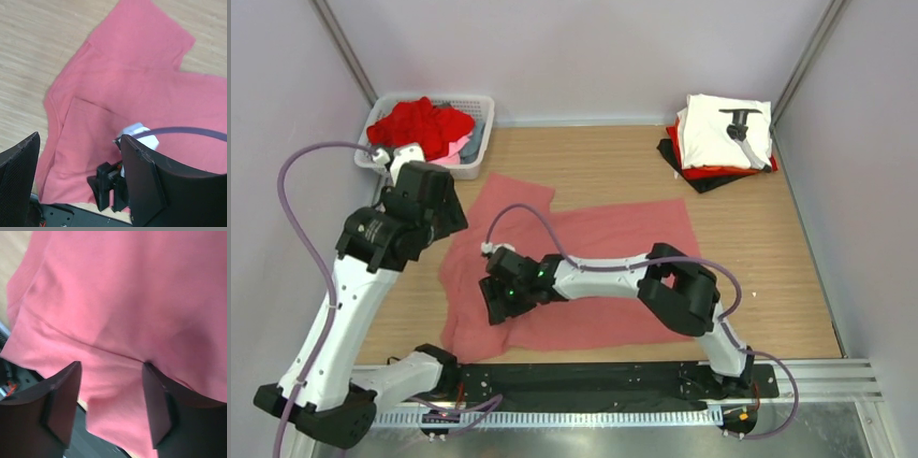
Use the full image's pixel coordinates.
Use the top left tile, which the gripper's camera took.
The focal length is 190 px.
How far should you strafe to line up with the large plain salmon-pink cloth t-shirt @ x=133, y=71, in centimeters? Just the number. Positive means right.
+11.5
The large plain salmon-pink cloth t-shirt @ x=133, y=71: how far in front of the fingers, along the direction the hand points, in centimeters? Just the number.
26.8
